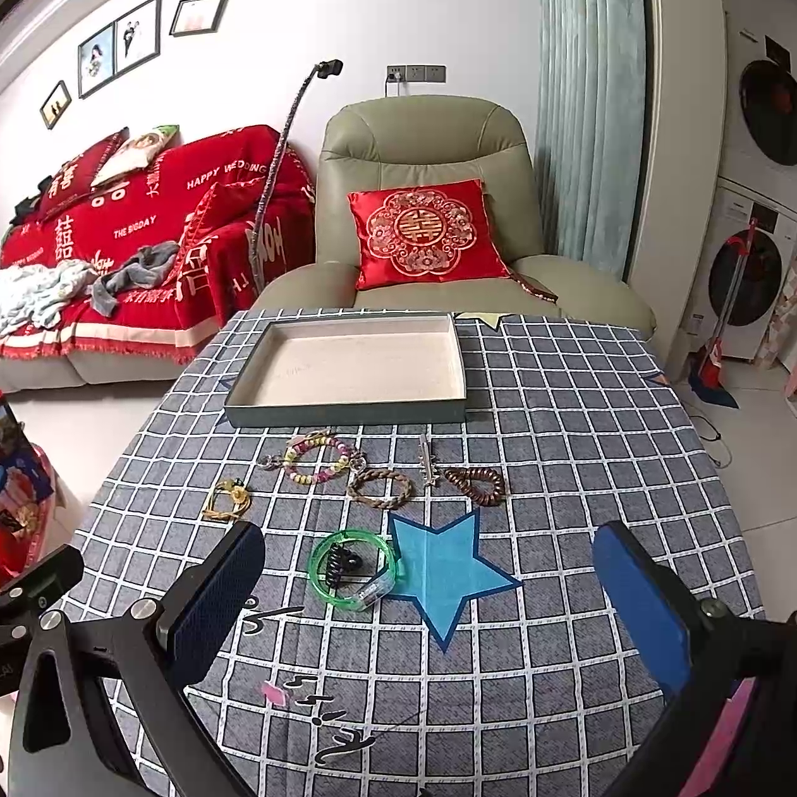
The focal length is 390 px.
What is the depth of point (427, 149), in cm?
113.0
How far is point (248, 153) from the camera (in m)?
1.296
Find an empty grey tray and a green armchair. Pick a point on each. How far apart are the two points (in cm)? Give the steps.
Empty grey tray: at (343, 414), depth ≈ 43.2 cm
Green armchair: at (421, 134), depth ≈ 110.3 cm
Difference across the image ≈ 98.6 cm
Depth difference = 110.3 - 43.2 = 67.1 cm
Total distance = sqrt(difference across the image^2 + depth difference^2) = sqrt(98.6^2 + 67.1^2) = 119.3 cm
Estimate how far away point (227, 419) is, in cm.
44.7
